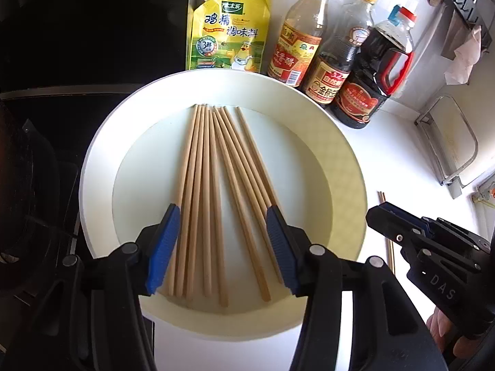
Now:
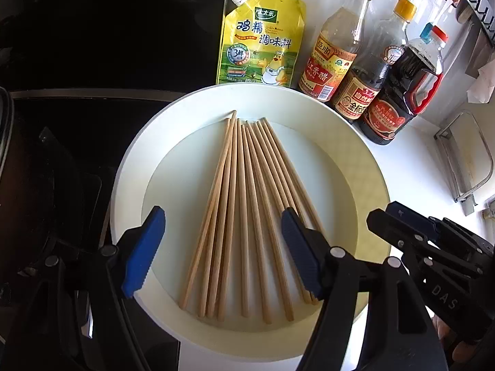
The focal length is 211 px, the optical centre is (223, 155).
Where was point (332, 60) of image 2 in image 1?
[296, 45]
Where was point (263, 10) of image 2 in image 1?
[230, 4]
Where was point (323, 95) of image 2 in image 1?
[291, 80]
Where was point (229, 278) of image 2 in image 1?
[197, 256]
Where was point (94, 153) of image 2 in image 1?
[72, 144]
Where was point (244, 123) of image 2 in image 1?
[211, 108]
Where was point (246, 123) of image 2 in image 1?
[214, 108]
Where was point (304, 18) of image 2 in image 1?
[270, 8]
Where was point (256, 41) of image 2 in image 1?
[223, 33]
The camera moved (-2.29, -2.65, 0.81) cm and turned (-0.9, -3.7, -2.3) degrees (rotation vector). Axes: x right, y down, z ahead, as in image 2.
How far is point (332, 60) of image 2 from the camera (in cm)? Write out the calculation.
In image 1: (296, 45)
Lens distortion: too large to triangulate
Estimated depth: about 24.8 cm
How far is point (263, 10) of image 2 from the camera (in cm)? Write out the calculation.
In image 1: (230, 4)
Lens distortion: too large to triangulate
Estimated depth: about 25.9 cm
